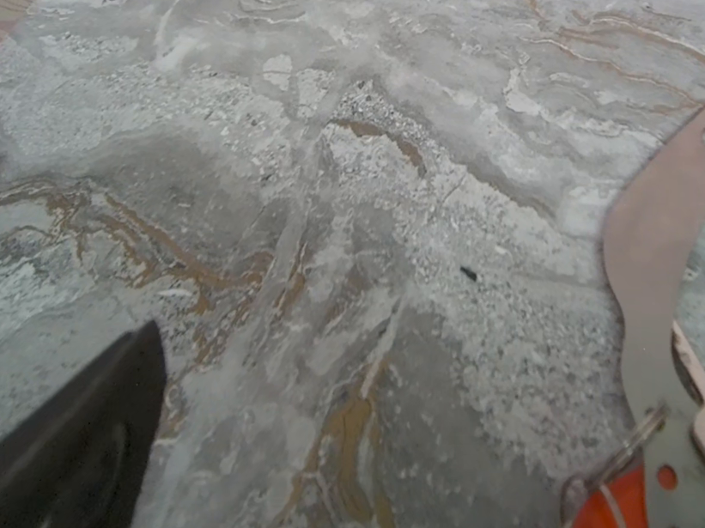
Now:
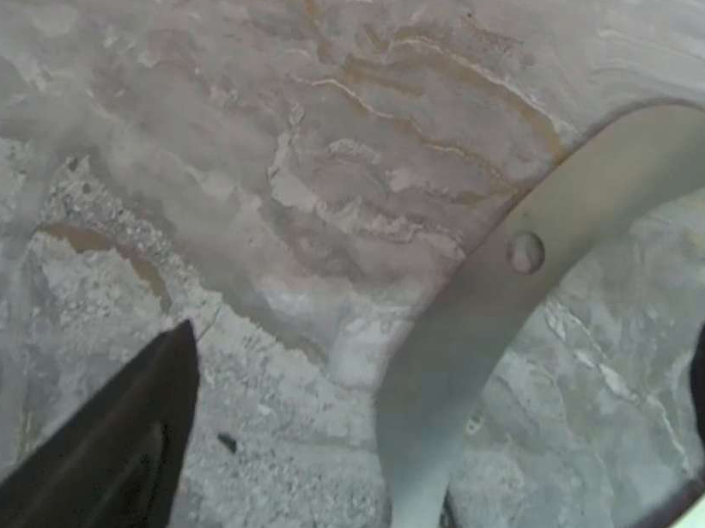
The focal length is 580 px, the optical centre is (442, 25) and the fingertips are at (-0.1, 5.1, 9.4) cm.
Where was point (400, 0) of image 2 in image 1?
out of view
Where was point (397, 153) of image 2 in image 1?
[601, 81]
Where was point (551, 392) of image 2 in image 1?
out of view
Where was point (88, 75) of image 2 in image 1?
[377, 36]
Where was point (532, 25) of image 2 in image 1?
[696, 10]
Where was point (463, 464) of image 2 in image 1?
[686, 305]
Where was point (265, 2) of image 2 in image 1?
[501, 0]
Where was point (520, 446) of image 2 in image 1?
out of view
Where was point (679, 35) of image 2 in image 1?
out of view
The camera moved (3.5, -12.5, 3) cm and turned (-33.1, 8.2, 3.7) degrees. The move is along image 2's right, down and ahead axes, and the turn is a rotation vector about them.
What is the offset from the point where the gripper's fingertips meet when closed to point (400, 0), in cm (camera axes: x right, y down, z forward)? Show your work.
Same point in image 1: out of view, so can't triangulate
Depth: about 15.3 cm
Right of the camera = (x - centre x) * depth / focal length = (400 - 442) * 15.3 / 580 = -1.1 cm
Down from the camera = (y - centre y) * depth / focal length = (0 - 25) * 15.3 / 580 = -0.7 cm
From the fingertips = (right, down, depth) - fingertips = (-1.1, -0.7, 15.3) - (-0.1, 5.1, 9.4) = (-1.0, -5.8, 5.9) cm
Would closing now pinch that exact spot? no
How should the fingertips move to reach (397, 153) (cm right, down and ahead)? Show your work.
Same point in image 1: (601, 81)
Lens distortion: small
Corrected for the turn = (601, 81) rotated by (33.1, -8.2, -3.7) degrees = (518, -284)
Disparity in y = -284 - 153 = -437 px
Pixels from centre = -284 - 25 = -309 px
Depth = (focal length * move down - pixels from centre * move ahead) / disparity = (580 * (-12.5) - (-309) * 3) / (-437) = (-7250 - (-927)) / (-437) = -6323 / (-437) = 14.5 cm
Right of the camera: about -1.1 cm
Down from the camera: about 3.0 cm
From the fingertips = (right, down, depth) - fingertips = (-1.1, 3.0, 14.5) - (-0.1, 5.1, 9.4) = (-1.0, -2.1, 5.1) cm
Would closing now pinch that exact spot? no
